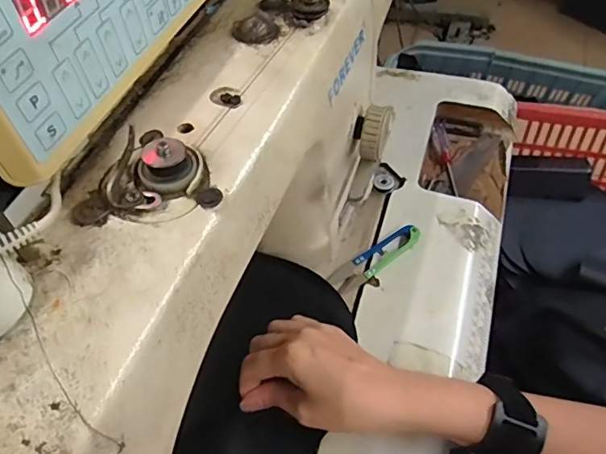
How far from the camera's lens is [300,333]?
0.363 meters

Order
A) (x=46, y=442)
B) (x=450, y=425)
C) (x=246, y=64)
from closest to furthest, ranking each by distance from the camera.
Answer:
1. (x=46, y=442)
2. (x=246, y=64)
3. (x=450, y=425)

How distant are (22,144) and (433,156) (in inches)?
18.35

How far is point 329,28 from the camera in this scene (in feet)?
1.103

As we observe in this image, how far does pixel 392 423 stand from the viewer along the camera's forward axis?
333mm

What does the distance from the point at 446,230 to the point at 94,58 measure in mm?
356

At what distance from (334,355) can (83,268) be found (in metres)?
0.194

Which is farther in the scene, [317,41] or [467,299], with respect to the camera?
[467,299]

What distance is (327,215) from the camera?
1.389ft

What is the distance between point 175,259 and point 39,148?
79mm

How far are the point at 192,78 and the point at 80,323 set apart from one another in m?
0.157

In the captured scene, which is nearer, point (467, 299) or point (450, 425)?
point (450, 425)

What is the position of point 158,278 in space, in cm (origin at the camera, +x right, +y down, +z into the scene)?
(-6.0, 2.2, 21.0)

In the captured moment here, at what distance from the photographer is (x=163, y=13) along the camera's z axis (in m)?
0.286

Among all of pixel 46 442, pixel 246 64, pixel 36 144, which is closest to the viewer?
pixel 46 442

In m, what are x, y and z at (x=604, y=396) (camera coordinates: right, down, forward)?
(0.368, 0.207, 0.618)

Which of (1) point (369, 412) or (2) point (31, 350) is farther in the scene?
(1) point (369, 412)

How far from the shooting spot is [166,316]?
20.7cm

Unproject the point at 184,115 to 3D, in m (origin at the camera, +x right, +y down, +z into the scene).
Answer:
(-0.062, -0.059, 0.267)

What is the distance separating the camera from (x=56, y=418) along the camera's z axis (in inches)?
6.85

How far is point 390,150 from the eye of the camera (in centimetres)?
56.8

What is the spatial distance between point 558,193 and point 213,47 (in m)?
0.649

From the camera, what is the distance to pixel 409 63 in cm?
127.0
